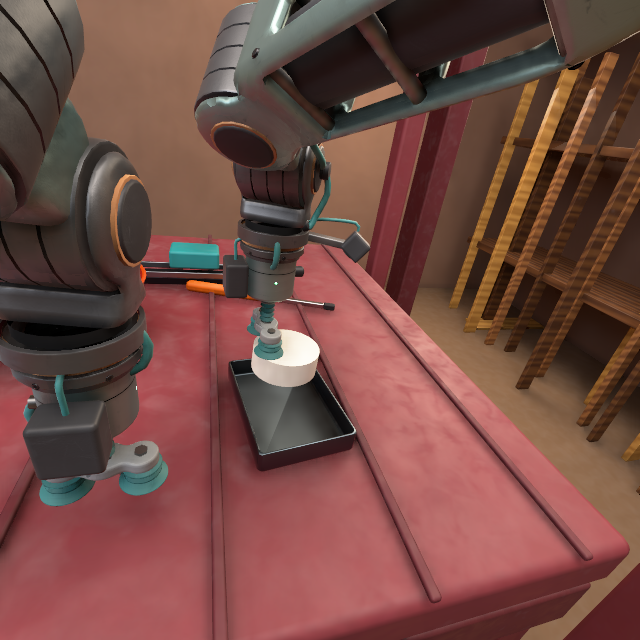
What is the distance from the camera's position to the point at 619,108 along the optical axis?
1.512 metres

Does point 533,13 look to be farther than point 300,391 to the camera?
No

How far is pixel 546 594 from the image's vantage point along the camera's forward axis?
0.341 metres

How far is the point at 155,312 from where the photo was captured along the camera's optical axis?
0.603 meters

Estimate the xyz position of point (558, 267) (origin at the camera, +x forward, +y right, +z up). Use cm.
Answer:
(200.8, 132.8, 29.2)

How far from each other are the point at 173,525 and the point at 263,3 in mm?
375

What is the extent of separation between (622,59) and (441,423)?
2.709m

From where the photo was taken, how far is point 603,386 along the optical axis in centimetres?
148.6

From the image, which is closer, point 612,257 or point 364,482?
point 364,482

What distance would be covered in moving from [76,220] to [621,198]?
1.765 meters

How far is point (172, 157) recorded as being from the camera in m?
1.950

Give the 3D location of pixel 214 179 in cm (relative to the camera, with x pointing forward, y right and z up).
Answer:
(205.7, -60.2, 80.1)

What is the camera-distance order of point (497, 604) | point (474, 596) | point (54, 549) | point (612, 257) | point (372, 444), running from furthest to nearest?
point (612, 257) > point (372, 444) > point (497, 604) > point (474, 596) > point (54, 549)

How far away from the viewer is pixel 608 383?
57.80 inches

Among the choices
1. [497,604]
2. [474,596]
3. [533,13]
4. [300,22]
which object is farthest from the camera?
[497,604]

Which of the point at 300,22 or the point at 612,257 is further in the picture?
the point at 612,257

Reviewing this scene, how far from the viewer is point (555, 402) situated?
5.634ft

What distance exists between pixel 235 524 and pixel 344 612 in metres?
0.109

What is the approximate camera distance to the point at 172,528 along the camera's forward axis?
301 millimetres

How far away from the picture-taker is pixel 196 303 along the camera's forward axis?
2.133ft

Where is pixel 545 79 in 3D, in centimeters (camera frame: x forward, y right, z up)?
(227.2, 142.0, 151.5)

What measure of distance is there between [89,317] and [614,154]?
6.728 feet

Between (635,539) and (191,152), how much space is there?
8.098 ft
